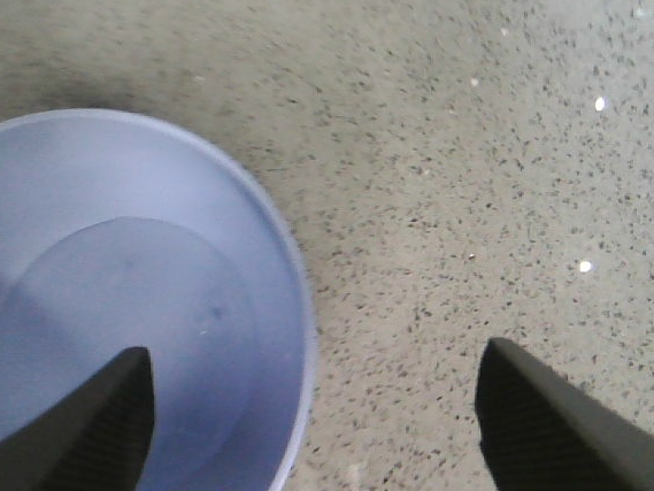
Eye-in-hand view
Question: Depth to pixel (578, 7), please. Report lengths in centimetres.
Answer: 27.1 cm

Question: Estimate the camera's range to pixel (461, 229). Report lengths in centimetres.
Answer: 24.7 cm

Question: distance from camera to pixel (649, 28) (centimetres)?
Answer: 26.9 cm

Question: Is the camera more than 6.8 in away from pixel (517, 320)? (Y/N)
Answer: Y

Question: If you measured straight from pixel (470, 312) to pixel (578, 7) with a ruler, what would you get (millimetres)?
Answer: 158 mm

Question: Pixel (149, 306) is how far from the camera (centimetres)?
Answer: 22.9 cm

